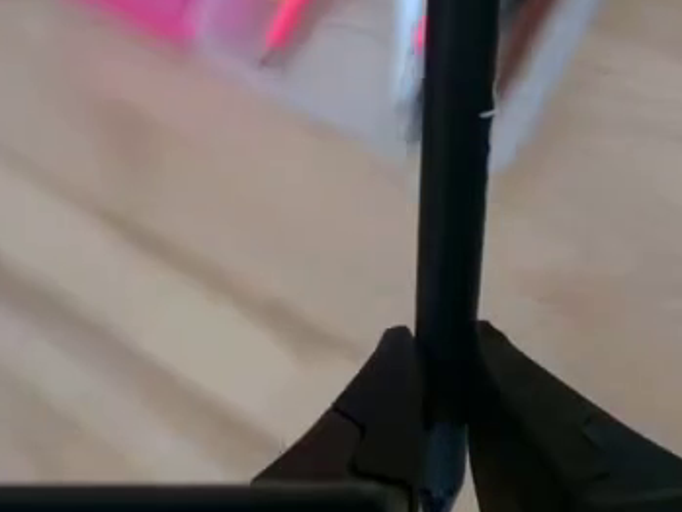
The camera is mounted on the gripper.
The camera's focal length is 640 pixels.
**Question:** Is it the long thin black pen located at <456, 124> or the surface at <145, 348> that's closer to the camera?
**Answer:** the long thin black pen located at <456, 124>

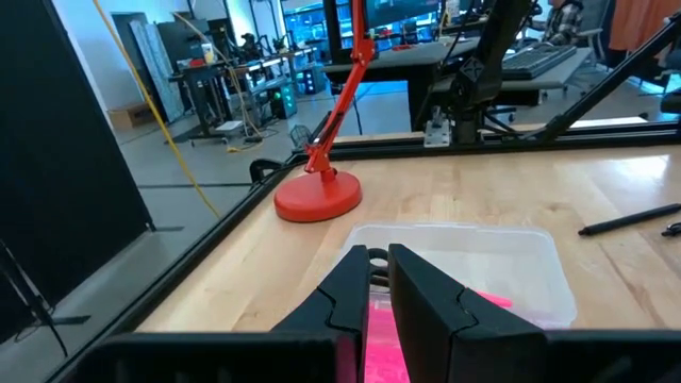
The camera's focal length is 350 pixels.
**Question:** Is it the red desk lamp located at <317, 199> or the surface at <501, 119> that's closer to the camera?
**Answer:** the red desk lamp located at <317, 199>

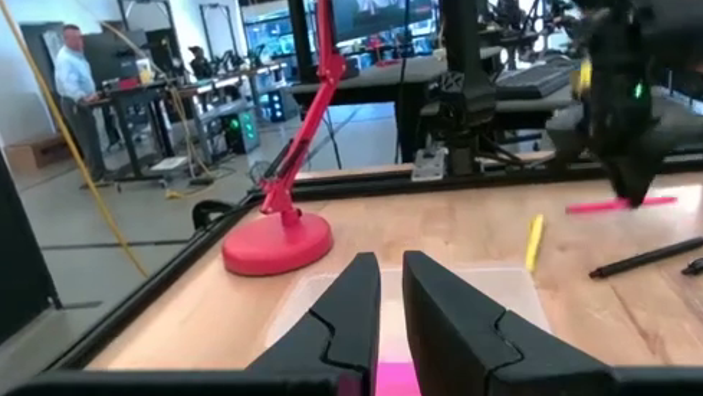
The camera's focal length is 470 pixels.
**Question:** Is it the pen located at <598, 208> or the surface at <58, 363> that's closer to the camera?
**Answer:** the surface at <58, 363>

